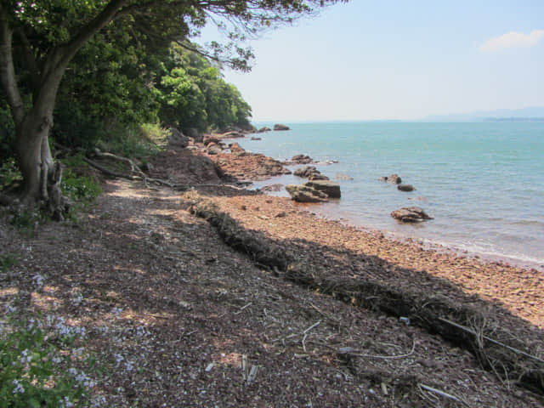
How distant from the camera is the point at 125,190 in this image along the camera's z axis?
36.6ft

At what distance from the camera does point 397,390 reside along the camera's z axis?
10.6ft

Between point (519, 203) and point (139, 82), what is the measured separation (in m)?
18.1

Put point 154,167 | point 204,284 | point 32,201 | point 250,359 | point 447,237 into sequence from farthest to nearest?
point 154,167 → point 447,237 → point 32,201 → point 204,284 → point 250,359

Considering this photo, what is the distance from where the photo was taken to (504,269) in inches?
356

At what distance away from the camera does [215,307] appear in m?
4.28

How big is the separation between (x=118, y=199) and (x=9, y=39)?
4.40 meters

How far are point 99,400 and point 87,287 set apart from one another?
186 centimetres

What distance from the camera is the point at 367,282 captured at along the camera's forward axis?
18.5 ft

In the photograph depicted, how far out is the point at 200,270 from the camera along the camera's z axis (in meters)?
5.42

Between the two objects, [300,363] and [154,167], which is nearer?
[300,363]

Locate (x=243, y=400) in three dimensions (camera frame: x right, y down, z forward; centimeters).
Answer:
(-22, 154, 282)

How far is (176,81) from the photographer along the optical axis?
3491cm

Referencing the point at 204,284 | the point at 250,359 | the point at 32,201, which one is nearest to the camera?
the point at 250,359

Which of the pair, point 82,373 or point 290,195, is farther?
point 290,195

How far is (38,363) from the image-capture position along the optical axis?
83.4 inches

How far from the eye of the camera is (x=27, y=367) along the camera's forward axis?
98.3 inches

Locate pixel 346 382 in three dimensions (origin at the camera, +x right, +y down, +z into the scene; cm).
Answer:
(66, 159, 322)

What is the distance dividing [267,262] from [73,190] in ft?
15.7

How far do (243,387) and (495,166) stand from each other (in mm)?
37530

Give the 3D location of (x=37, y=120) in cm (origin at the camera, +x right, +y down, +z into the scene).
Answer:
(-395, -141, 610)

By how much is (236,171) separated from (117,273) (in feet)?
65.3
